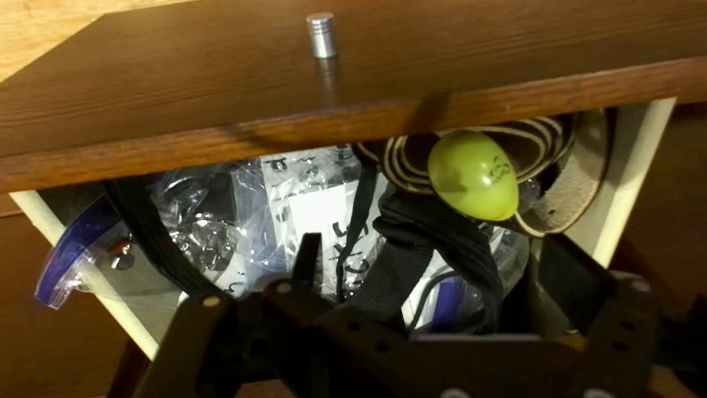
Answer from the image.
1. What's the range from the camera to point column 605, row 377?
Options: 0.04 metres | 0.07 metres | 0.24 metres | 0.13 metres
0.07 metres
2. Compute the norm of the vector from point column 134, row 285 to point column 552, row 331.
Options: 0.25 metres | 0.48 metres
0.25 metres
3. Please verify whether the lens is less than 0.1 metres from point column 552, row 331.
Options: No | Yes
No
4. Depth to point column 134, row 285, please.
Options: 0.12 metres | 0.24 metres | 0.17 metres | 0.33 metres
0.24 metres
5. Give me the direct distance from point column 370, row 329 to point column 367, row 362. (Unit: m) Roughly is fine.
0.01 metres.
